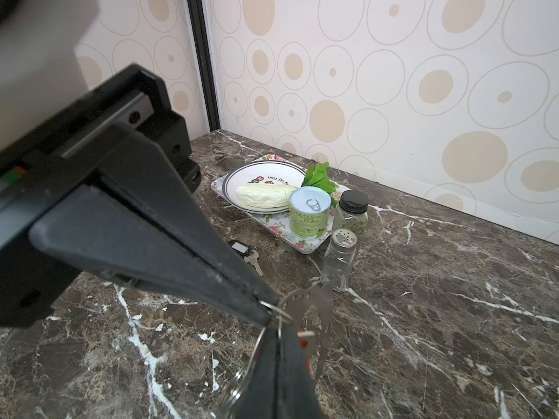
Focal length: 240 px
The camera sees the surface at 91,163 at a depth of 79 mm.
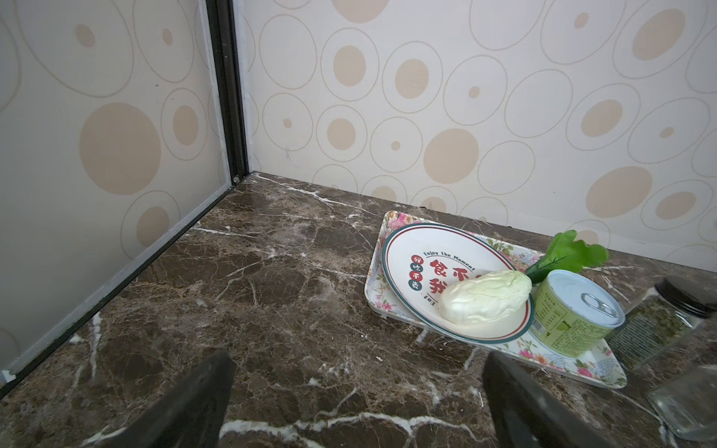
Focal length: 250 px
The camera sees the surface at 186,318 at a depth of 261 mm.
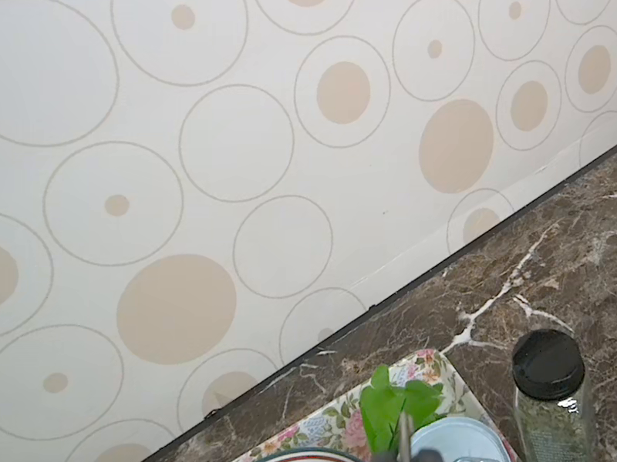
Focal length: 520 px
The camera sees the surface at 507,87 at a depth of 570 mm.
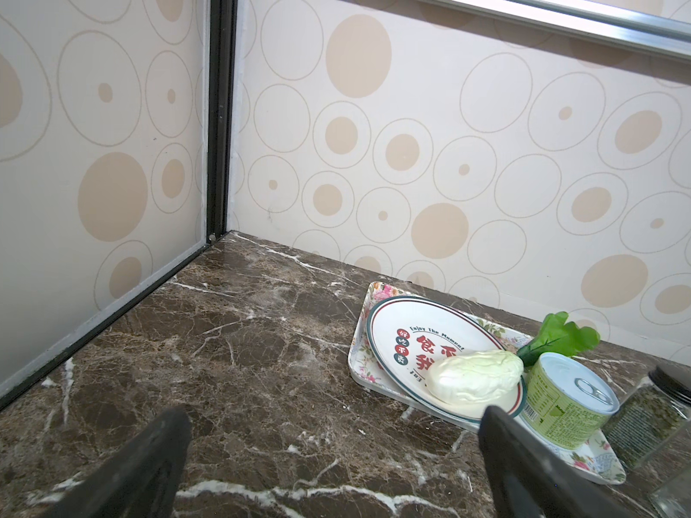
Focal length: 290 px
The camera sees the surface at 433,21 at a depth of 440 mm.
